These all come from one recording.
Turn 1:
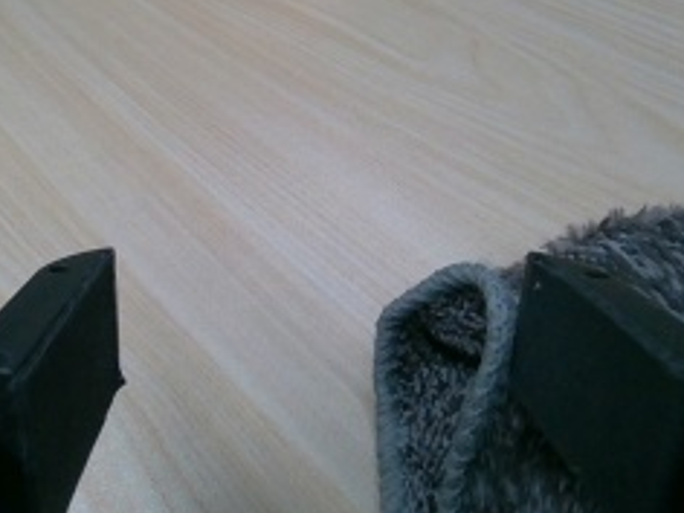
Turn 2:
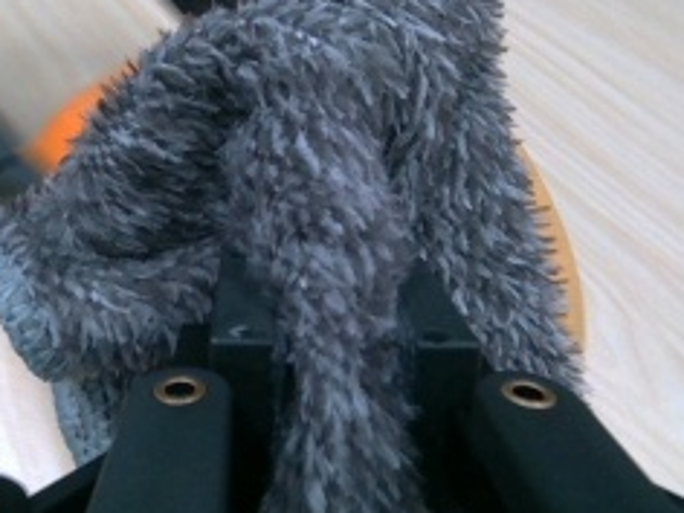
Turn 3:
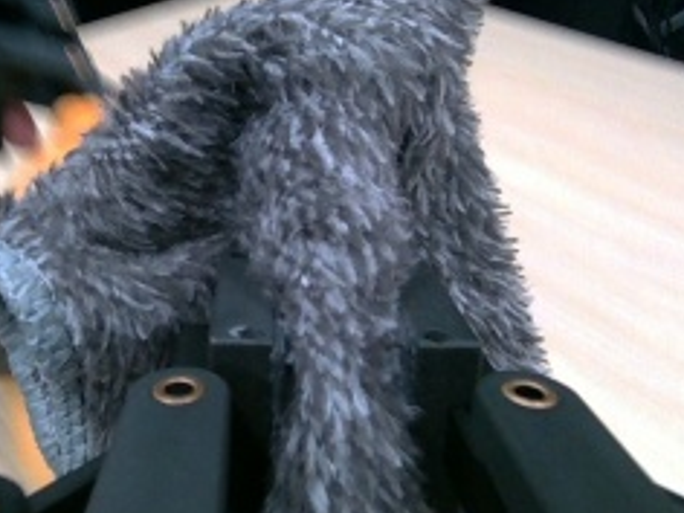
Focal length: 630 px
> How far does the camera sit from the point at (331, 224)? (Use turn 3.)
83 mm
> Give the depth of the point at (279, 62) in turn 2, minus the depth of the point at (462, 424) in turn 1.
-22 mm
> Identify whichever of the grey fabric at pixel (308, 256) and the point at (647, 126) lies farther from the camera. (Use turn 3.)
the point at (647, 126)
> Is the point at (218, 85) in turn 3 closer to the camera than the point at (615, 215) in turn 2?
yes
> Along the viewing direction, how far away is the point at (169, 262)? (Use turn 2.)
89 mm
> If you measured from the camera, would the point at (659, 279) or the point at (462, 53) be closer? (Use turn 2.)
the point at (462, 53)
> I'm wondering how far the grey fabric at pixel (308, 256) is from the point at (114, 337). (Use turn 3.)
34 mm
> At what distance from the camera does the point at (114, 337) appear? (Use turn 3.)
92 mm
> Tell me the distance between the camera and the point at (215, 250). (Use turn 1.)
165 mm
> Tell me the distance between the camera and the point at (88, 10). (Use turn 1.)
243 mm
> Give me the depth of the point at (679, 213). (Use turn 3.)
364 mm
